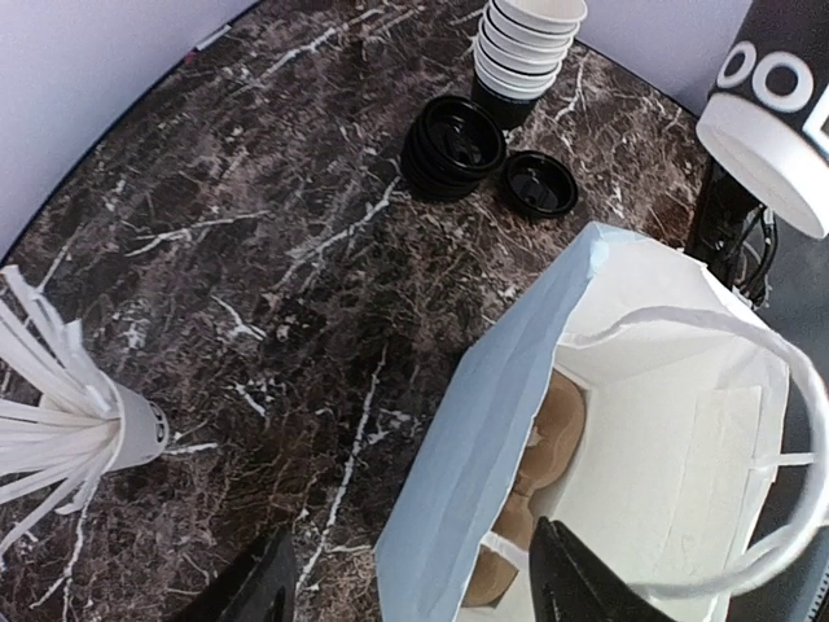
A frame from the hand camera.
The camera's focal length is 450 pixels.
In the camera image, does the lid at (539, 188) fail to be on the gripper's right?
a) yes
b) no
b)
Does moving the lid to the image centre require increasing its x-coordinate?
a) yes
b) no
b)
